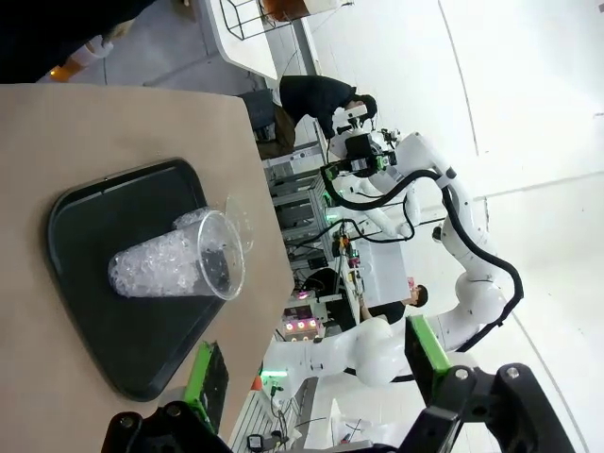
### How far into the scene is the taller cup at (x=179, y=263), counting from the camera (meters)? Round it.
roughly 0.3 metres

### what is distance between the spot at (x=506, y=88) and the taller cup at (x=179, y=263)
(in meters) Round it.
roughly 4.4 metres

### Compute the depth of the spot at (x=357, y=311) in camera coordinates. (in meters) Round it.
roughly 2.8 metres

